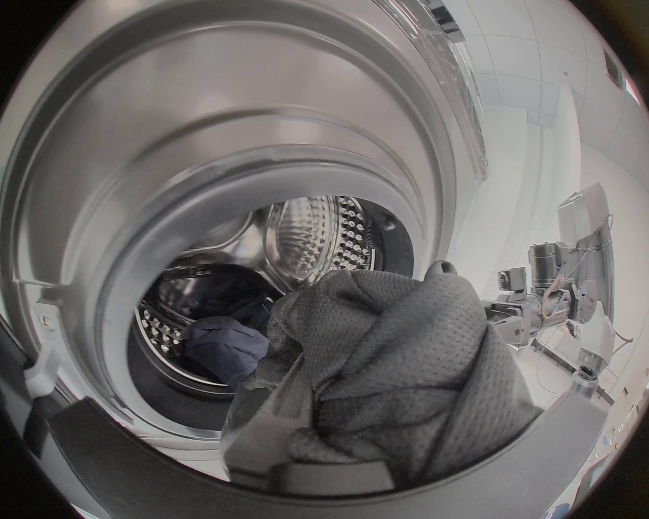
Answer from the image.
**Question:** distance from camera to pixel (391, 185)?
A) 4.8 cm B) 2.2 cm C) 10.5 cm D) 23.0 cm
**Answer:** C

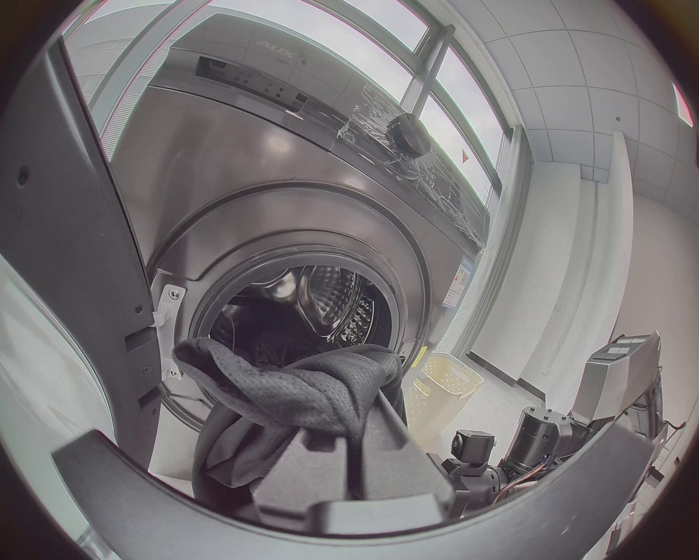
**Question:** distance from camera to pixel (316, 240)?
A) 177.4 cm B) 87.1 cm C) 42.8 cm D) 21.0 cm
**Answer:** D

